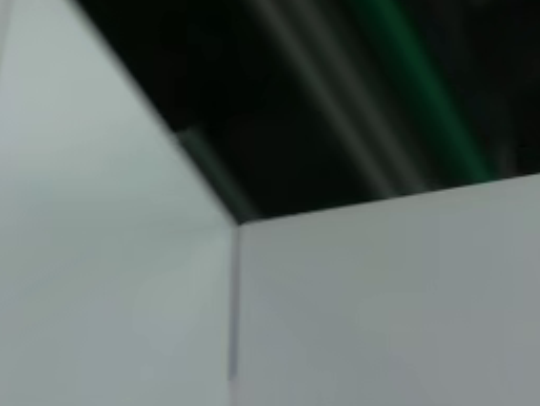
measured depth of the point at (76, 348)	862 millimetres
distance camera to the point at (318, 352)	1124 millimetres
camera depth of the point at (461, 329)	1110 millimetres
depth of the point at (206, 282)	1144 millimetres
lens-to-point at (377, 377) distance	1093 millimetres
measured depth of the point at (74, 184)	946 millimetres
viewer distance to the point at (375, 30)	3085 millimetres
